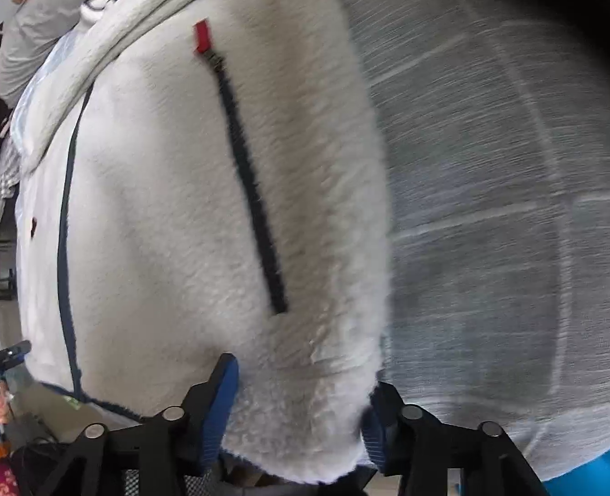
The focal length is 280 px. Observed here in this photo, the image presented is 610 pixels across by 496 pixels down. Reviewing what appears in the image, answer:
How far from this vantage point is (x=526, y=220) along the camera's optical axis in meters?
0.066

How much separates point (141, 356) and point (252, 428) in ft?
0.311

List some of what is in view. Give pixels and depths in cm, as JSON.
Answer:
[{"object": "sheet", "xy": [495, 241], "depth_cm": 7.4}, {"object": "jacket", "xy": [200, 196], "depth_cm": 12.4}]

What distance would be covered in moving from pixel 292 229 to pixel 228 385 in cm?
6.1

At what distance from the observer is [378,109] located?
0.318 feet

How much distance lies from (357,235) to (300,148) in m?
0.038

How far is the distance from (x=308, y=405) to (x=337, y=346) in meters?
0.024

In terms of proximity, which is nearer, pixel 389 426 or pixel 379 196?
pixel 389 426

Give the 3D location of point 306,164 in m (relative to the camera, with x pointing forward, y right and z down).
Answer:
(0.096, 0.001, -0.030)

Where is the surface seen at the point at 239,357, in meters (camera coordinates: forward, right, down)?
(0.106, -0.027, 0.044)

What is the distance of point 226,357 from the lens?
3.96 inches

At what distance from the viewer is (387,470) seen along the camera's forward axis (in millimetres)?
56

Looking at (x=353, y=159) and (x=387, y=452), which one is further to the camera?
(x=353, y=159)

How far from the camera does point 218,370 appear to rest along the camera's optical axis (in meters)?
0.092

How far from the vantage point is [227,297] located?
0.113 m

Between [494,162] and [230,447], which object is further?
[230,447]

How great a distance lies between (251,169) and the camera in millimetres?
111

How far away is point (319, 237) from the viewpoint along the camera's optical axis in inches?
3.65
